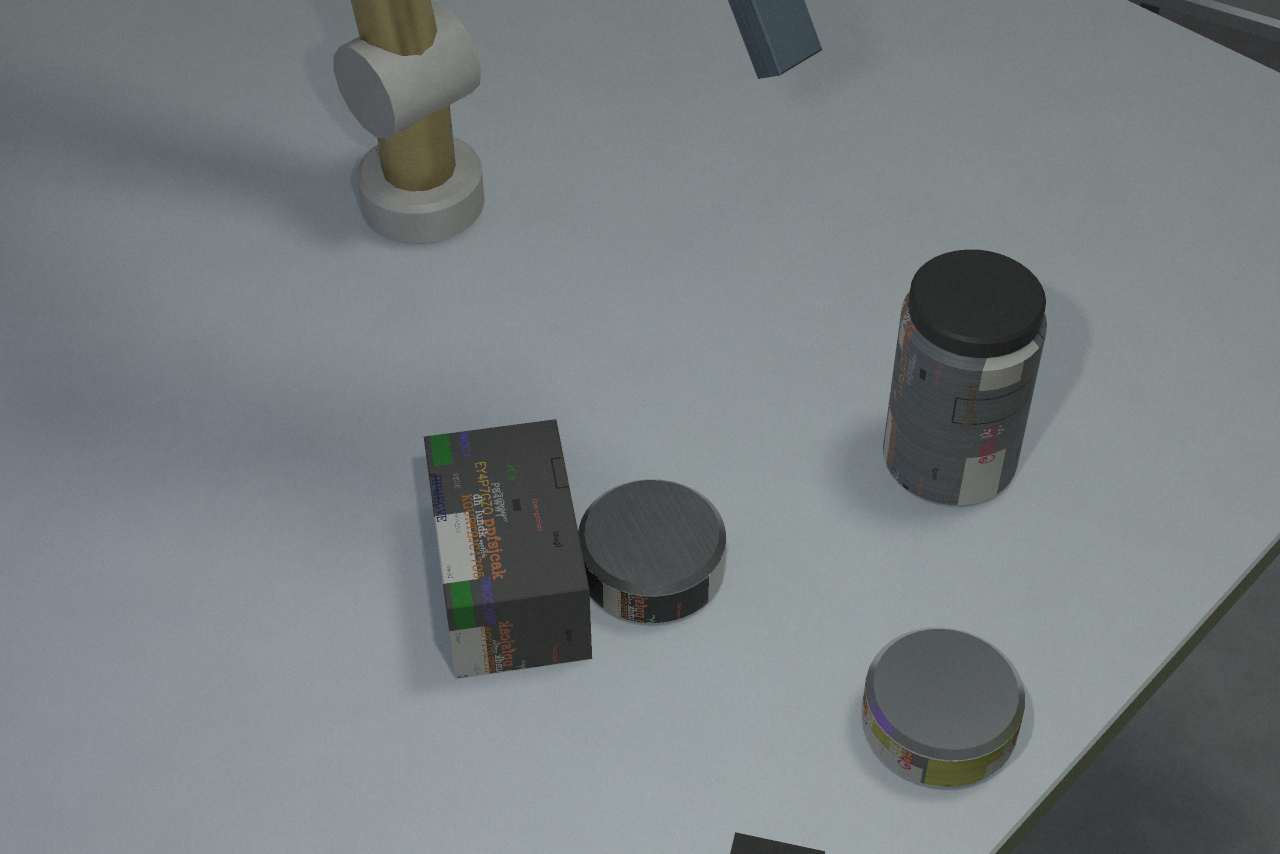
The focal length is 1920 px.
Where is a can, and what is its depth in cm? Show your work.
Pixel: (942, 707)
Edge pixels: (865, 688), (1020, 726)
Apparent span = √((1020 − 865)² + (726 − 688)²) = 160 px
Actual span ≈ 8.3 cm
Depth = focal length × actual span / apparent span = 1920 × 8.3 / 160 = 99.6 cm
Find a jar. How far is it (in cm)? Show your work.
Pixel: (964, 376)
Edge pixels: (947, 504), (983, 250)
Apparent span = √((983 − 947)² + (504 − 250)²) = 257 px
Actual span ≈ 15.5 cm
Depth = focal length × actual span / apparent span = 1920 × 15.5 / 257 = 115.8 cm
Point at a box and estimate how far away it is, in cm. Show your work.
Pixel: (508, 549)
Edge pixels: (494, 427), (526, 667)
Apparent span = √((526 − 494)² + (667 − 427)²) = 242 px
Actual span ≈ 14.0 cm
Depth = focal length × actual span / apparent span = 1920 × 14.0 / 242 = 111.1 cm
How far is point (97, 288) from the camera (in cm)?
128.0
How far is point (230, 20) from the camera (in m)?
1.48
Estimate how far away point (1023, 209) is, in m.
1.33
